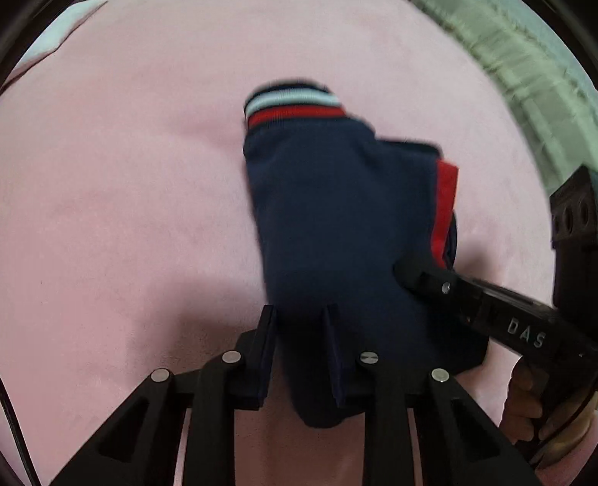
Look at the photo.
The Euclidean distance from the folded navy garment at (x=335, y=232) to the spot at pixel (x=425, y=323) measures 8 cm.
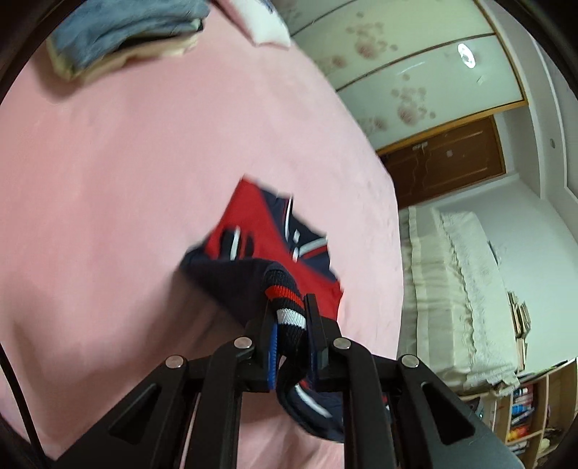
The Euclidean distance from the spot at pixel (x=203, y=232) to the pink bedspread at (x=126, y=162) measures 13 cm.
